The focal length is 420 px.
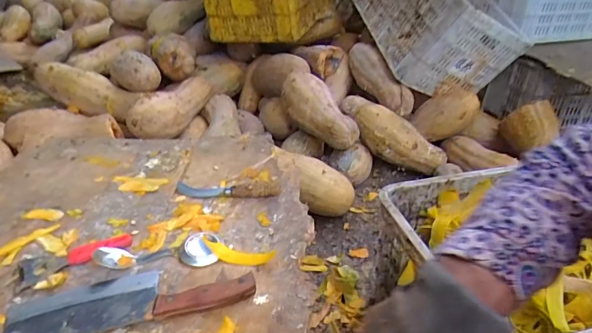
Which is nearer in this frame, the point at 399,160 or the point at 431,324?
the point at 431,324

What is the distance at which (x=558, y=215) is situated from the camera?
10.64 inches

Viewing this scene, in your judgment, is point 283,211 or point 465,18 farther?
point 465,18

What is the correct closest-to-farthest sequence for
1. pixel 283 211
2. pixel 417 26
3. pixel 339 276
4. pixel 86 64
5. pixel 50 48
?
pixel 283 211
pixel 339 276
pixel 417 26
pixel 86 64
pixel 50 48

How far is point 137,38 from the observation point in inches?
51.59

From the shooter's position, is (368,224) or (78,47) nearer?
(368,224)

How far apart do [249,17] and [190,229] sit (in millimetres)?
689

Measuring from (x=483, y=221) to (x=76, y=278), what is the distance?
1.661 ft

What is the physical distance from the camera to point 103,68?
1.292 meters

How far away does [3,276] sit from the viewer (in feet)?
1.782

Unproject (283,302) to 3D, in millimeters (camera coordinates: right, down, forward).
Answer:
(-15, 168, 520)

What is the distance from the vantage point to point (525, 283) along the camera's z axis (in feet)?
0.826

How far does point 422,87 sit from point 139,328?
33.98 inches

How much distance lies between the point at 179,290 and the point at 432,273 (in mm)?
370

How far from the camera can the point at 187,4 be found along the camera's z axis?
1.289 m

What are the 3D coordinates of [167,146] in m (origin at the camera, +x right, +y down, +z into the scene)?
(-0.254, -0.040, 0.832)

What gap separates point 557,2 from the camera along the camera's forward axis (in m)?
0.966

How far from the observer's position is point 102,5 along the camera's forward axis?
1.580 metres

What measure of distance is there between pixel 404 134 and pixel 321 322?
18.85 inches

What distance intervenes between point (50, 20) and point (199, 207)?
128.5cm

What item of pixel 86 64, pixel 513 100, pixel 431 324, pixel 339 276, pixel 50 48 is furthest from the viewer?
pixel 50 48

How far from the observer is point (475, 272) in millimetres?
253

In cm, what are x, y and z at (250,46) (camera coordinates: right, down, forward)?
(-13.5, -35.5, 123.9)
